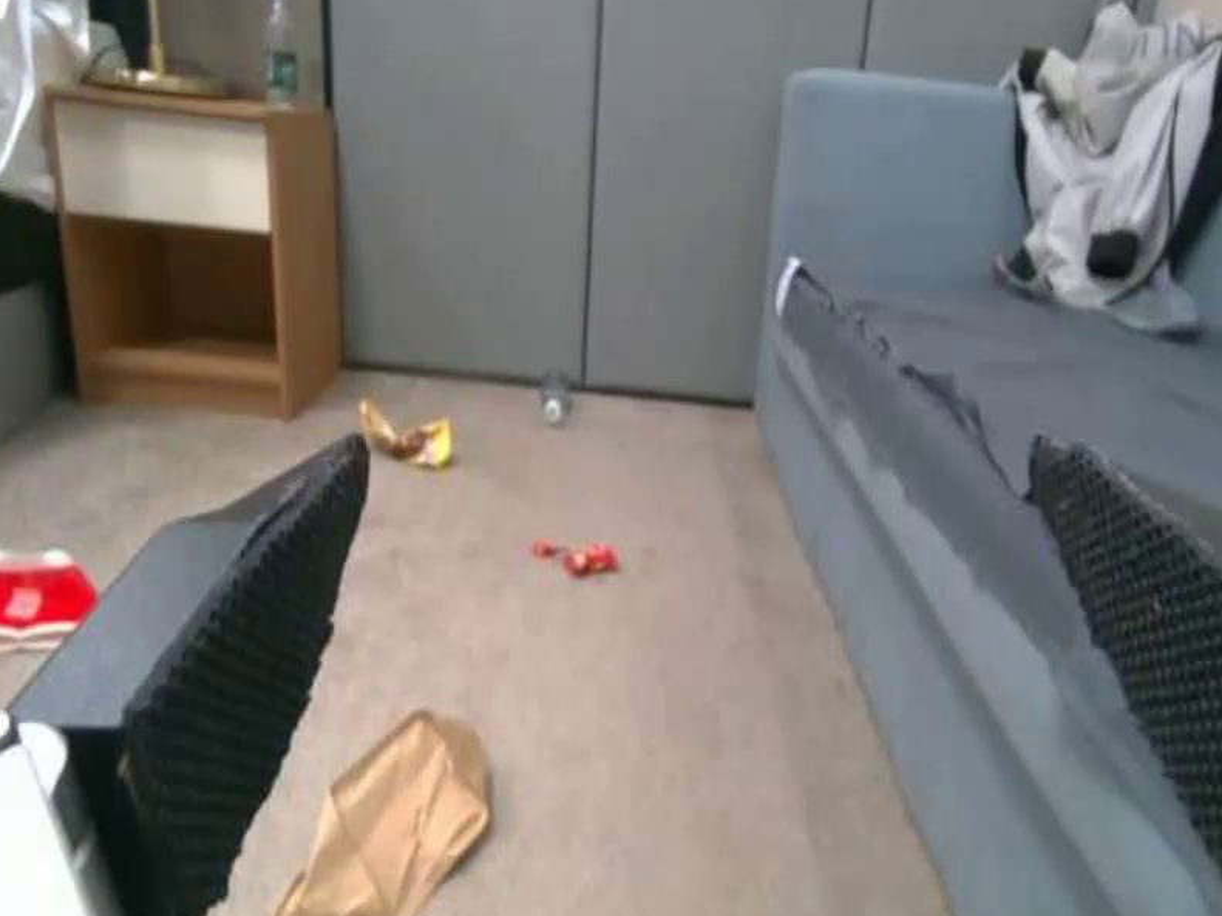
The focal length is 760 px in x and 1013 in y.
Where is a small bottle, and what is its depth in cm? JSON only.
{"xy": [283, 67], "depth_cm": 152.4}
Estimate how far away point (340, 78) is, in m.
1.649
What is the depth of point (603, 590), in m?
1.075
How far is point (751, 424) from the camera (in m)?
1.772
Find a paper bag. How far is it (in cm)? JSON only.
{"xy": [407, 811], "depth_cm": 68.2}
